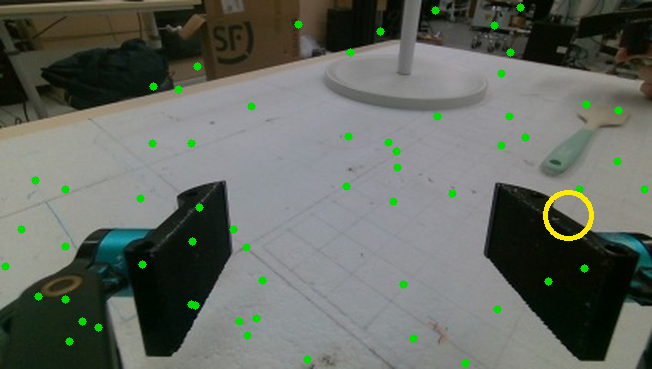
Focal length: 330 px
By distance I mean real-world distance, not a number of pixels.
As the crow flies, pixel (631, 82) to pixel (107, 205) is 26.3 in.
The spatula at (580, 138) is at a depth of 12.1 in.
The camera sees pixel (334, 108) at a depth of 14.1 in.
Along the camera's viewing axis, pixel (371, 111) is 14.0 in out.
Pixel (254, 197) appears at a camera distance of 8.6 in.
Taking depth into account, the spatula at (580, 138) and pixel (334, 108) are 9.3 in apart.
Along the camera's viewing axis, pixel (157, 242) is 2.6 in out.
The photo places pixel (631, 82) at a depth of 19.1 in.
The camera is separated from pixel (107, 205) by 8.1 in.
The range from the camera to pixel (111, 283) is 2.7 in.
